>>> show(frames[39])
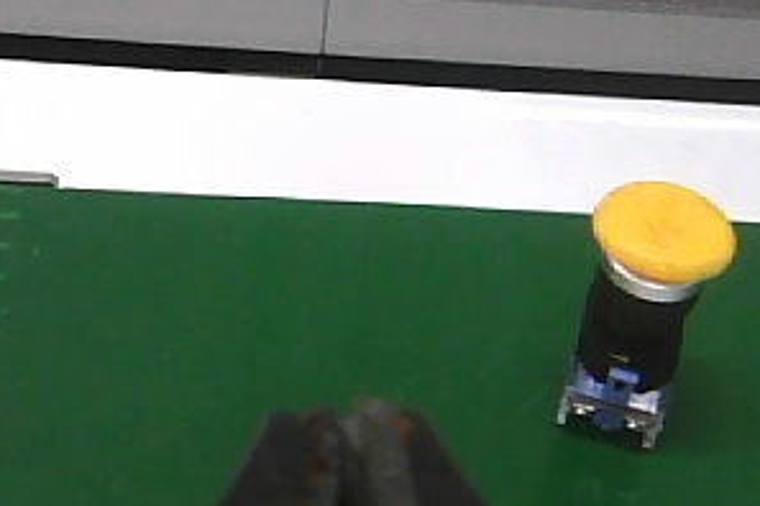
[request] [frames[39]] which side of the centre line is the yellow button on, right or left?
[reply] right
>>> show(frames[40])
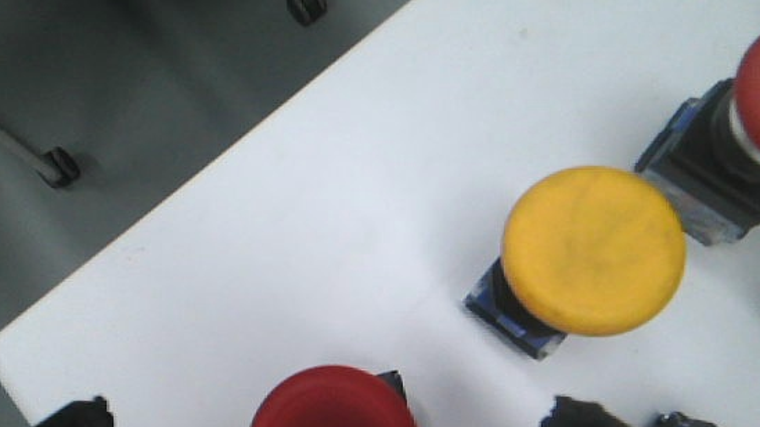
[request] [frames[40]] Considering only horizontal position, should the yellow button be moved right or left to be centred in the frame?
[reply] left
